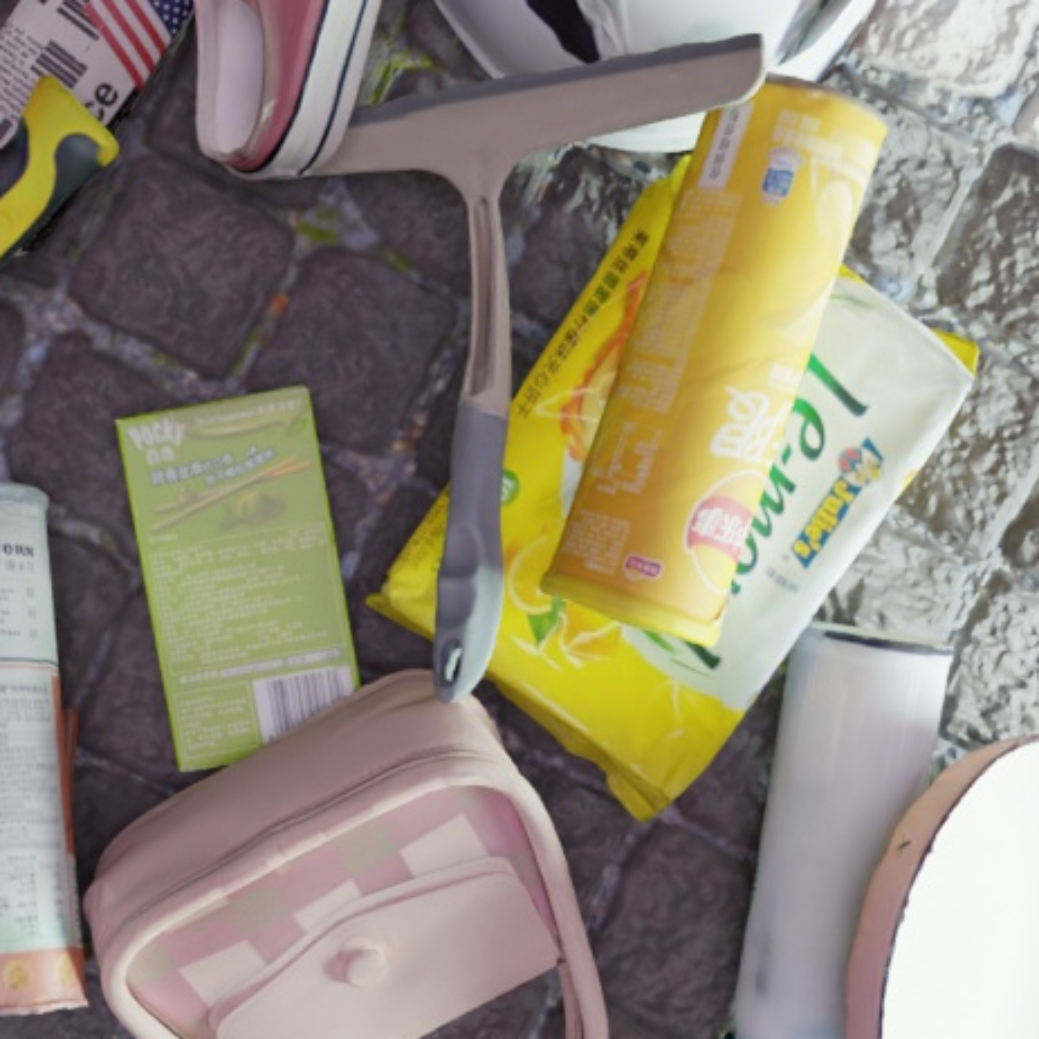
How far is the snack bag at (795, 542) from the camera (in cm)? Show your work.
Edge pixels: (854, 273), (547, 732)
True size parallel to the image plane: about 23.2 cm
Apparent size = sqrt((854 - 547)^2 + (732 - 273)^2) = 552 px
Focal length: about 2060 px
Depth = focal length * true size / apparent size = 2060 * 23.2 / 552 = 86.6 cm
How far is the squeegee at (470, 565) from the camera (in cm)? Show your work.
Edge pixels: (756, 35), (444, 697)
True size parallel to the image plane: about 29.1 cm
Apparent size = sqrt((756 - 444)^2 + (697 - 35)^2) = 732 px
Depth = focal length * true size / apparent size = 2060 * 29.1 / 732 = 81.9 cm
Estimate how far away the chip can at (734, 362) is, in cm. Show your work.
Edge pixels: (810, 83), (625, 623)
True size parallel to the image plane: about 22.1 cm
Apparent size = sqrt((810 - 625)^2 + (623 - 83)^2) = 571 px
Depth = focal length * true size / apparent size = 2060 * 22.1 / 571 = 79.7 cm
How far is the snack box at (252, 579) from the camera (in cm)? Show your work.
Edge pixels: (213, 400), (274, 740)
True size parallel to the image plane: about 14.9 cm
Apparent size = sqrt((274 - 213)^2 + (740 - 400)^2) = 345 px
Depth = focal length * true size / apparent size = 2060 * 14.9 / 345 = 89.0 cm
